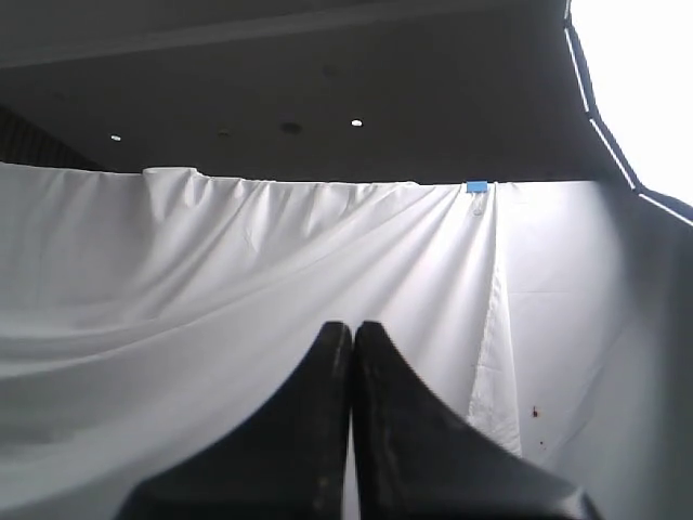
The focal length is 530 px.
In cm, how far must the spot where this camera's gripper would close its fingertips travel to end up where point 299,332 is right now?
115.8

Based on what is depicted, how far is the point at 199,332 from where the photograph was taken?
4.254 ft

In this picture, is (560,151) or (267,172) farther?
(267,172)

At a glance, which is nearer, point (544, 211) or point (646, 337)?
point (646, 337)

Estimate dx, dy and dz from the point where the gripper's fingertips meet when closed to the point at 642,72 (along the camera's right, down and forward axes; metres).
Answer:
(0.537, -0.334, 0.858)

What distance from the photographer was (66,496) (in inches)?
48.58

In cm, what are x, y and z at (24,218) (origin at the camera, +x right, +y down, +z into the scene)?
(-92.0, -5.6, 154.2)

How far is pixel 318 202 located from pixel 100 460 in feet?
2.61

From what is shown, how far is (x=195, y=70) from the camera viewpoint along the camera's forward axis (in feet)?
7.81

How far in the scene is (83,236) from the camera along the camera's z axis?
4.899ft

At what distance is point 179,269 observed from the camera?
1370 millimetres

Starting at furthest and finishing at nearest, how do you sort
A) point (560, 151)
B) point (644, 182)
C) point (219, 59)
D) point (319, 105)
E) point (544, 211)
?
point (560, 151) > point (319, 105) > point (219, 59) > point (544, 211) > point (644, 182)

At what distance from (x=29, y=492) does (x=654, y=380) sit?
141.7 cm

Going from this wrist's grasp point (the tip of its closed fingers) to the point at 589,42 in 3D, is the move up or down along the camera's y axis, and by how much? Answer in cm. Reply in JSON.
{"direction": "up", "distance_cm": 43.3}

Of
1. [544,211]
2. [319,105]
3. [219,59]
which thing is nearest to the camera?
[544,211]

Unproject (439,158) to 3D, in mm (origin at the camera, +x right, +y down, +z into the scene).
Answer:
(516, -438, 2956)

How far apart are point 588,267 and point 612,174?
0.744 ft

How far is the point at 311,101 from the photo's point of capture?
2.54 metres

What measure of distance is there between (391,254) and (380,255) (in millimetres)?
26

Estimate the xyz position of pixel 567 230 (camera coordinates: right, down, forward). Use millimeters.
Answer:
(515, -18, 1245)

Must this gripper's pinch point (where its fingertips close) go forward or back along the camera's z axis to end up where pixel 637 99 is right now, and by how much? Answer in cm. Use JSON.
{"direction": "forward", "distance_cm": 91.0}

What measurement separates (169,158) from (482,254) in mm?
2487

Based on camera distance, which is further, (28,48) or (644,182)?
(28,48)

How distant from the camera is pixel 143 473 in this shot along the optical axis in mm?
1219

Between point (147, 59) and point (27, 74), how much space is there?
662 millimetres

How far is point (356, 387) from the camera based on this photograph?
0.330 ft

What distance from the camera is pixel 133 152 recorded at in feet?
10.52
